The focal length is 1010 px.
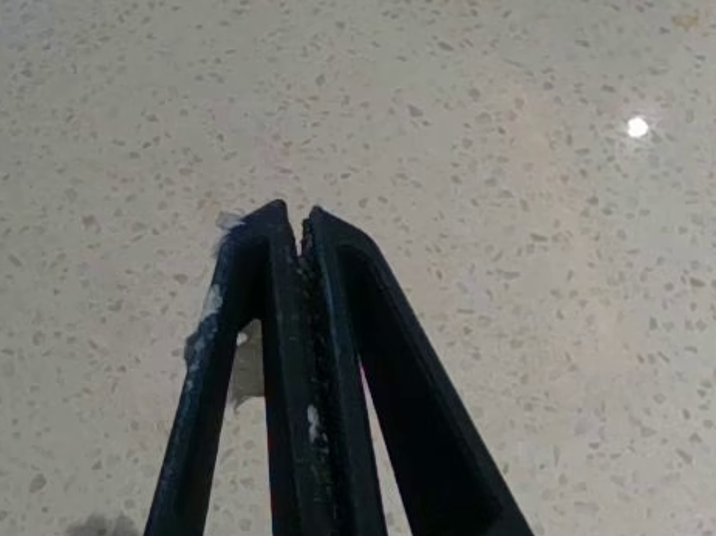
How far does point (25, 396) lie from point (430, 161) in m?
0.148

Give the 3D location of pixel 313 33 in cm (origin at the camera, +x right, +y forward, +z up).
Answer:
(-1.7, 35.8, 8.4)

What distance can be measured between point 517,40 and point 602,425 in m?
0.145

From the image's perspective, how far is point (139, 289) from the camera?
0.296m

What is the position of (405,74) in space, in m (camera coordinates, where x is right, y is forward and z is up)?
(0.015, 0.350, 0.066)

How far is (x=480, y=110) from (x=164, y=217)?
11.2 centimetres

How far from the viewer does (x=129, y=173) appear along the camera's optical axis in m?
0.320

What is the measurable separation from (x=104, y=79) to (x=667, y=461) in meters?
0.216

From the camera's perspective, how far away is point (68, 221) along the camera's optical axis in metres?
0.308

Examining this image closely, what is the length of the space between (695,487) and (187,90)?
19.9 centimetres

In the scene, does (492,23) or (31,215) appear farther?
(492,23)

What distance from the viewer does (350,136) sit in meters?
0.333

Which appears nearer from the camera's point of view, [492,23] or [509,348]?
[509,348]

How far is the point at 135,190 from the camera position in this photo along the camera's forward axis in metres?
0.316

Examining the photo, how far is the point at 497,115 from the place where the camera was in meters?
0.342

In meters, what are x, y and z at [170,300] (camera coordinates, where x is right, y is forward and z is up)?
(-0.057, 0.295, -0.010)

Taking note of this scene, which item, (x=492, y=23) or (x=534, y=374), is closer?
(x=534, y=374)

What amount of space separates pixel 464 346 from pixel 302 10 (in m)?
0.145

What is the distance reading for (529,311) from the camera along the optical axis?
0.991 feet

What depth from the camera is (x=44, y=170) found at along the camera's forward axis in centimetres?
31.9

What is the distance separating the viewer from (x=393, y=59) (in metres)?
0.353
